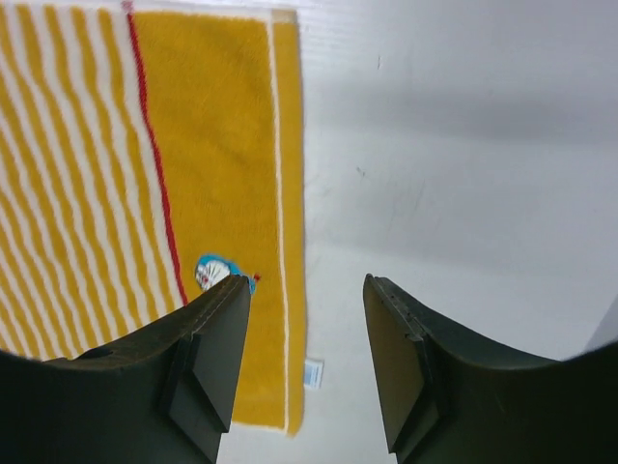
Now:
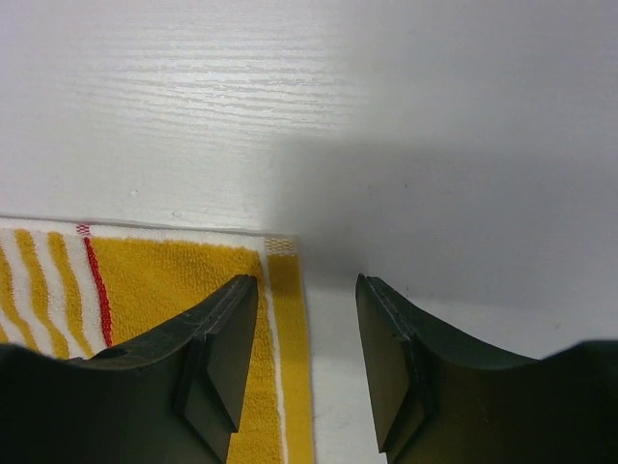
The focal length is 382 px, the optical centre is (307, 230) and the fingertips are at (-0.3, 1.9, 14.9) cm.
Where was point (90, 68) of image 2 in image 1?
out of view
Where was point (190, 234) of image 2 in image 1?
[213, 7]
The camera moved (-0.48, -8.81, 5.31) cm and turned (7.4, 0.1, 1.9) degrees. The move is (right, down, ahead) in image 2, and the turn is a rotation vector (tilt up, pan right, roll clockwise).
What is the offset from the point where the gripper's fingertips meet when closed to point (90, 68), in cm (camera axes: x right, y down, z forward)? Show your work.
Match in image 1: out of view, so can't triangulate
Depth ~ 13.2 cm
Right of the camera = (x - centre x) * depth / focal length = (90 - 307) * 13.2 / 382 = -7.5 cm
Down from the camera = (y - centre y) * depth / focal length = (68 - 230) * 13.2 / 382 = -5.6 cm
Offset = (right, down, depth) - fingertips = (-7.5, -5.6, 13.2) - (-0.3, 1.9, 14.9) = (-7.2, -7.5, -1.7) cm
Between the fingers? no
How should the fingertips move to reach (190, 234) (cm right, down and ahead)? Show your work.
Match in image 1: (213, 7)
Lens distortion: small
Corrected for the turn = (213, 7) rotated by (-7.4, -0.1, -1.9) degrees = (212, 72)
Parallax in y = 72 - 234 = -162 px
Pixels from centre = 72 - 230 = -158 px
Depth = (focal length * move down - pixels from centre * move ahead) / parallax = (382 * (-8.81) - (-158) * 5.31) / (-162) = (-3365.42 - (-838.98)) / (-162) = -2526.44 / (-162) = 15.6 cm
Right of the camera = (x - centre x) * depth / focal length = (190 - 307) * 15.6 / 382 = -4.8 cm
Down from the camera = (y - centre y) * depth / focal length = (234 - 230) * 15.6 / 382 = 0.2 cm
Offset = (right, down, depth) - fingertips = (-4.8, 0.2, 15.6) - (-0.3, 1.9, 14.9) = (-4.5, -1.7, 0.7) cm
Between the fingers? no
